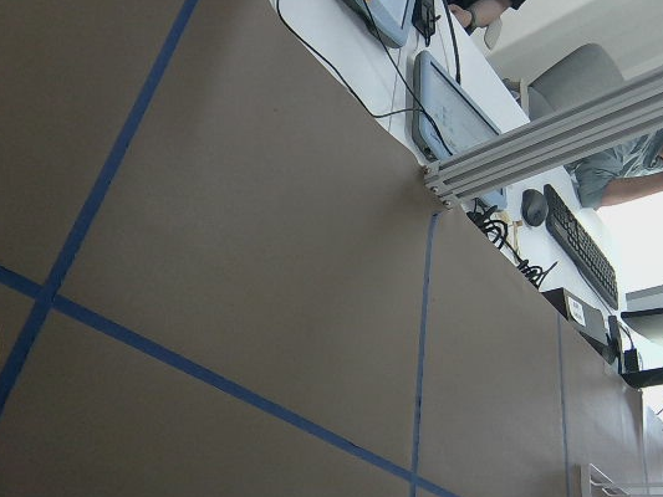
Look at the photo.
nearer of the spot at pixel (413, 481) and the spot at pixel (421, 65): spot at pixel (413, 481)
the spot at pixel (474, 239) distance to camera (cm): 84.9
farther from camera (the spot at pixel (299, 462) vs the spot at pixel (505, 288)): spot at pixel (505, 288)
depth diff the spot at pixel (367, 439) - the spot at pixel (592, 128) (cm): -10.3
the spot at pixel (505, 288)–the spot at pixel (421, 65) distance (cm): 45.1
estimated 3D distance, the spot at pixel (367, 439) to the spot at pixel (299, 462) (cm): 9.5
